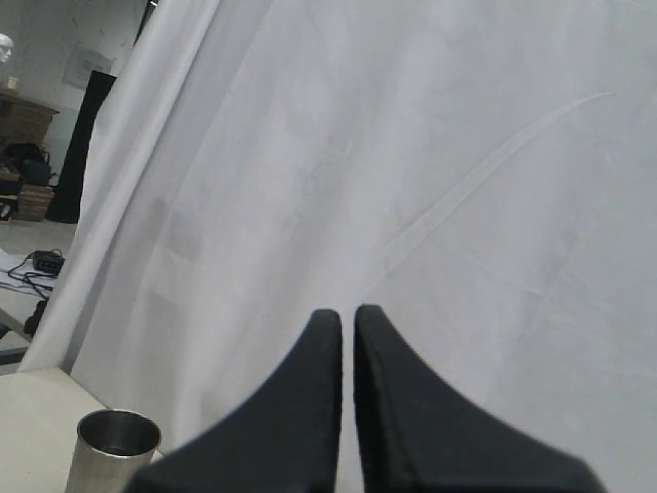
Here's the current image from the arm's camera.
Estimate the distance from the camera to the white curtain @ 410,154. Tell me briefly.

That's 24.7 inches.

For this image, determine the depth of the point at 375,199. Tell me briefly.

Roughly 25.4 inches.

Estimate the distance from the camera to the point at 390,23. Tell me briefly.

Roughly 26.0 inches from the viewpoint.

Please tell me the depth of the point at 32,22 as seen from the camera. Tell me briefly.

191.3 inches, roughly.

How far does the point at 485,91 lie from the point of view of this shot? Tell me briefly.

23.2 inches from the camera.

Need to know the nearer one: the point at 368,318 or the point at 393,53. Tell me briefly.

The point at 368,318 is nearer.

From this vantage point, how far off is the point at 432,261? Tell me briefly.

23.7 inches from the camera.

